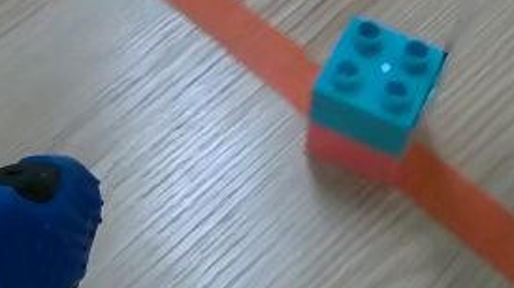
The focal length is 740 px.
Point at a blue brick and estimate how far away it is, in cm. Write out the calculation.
Position in the image: (379, 76)
Edges: (352, 136), (398, 33)
Size in the image = √((398 - 352)² + (136 - 33)²) = 113 px
Physical size ≈ 3.5 cm
Distance from the camera = focal length × physical size / size in the image = 740 × 3.5 / 113 = 22.9 cm
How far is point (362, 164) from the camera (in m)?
0.25
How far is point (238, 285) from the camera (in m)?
0.23
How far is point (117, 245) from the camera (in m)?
0.24
